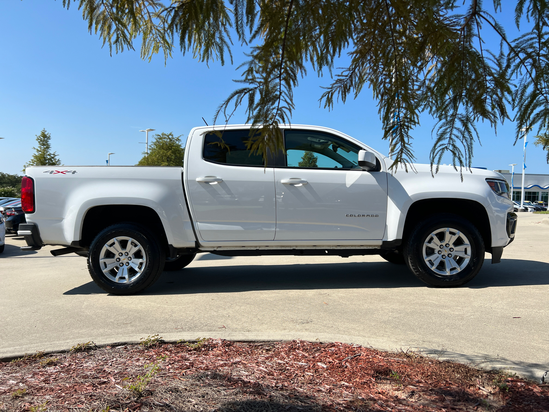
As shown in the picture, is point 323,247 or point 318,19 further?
point 323,247

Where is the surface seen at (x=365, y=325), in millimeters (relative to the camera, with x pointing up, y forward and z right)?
(-1100, 3613, 835)

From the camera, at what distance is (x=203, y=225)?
4988mm

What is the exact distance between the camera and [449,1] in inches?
103

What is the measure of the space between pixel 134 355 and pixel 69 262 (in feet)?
19.8

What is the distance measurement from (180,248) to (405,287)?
3021mm

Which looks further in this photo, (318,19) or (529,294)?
(529,294)

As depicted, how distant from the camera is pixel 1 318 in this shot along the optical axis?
4016 millimetres

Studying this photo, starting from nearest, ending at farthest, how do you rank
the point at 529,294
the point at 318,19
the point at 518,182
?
the point at 318,19
the point at 529,294
the point at 518,182

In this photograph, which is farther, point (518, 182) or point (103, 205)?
point (518, 182)

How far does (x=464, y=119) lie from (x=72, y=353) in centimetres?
329

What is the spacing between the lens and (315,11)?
240 cm

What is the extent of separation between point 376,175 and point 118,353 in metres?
3.65

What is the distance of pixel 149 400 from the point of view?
7.11 feet

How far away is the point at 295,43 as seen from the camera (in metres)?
2.39

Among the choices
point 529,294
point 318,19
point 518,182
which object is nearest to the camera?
point 318,19

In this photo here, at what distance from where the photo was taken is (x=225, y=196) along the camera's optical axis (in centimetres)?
497

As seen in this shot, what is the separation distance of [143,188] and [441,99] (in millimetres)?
3567

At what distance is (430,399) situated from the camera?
2203 mm

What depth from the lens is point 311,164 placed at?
519 cm

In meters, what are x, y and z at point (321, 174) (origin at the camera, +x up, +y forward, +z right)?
(0.41, 5.10, 0.61)

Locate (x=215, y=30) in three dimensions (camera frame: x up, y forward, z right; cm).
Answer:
(120, 268, -40)

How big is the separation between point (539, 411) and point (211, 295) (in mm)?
3553
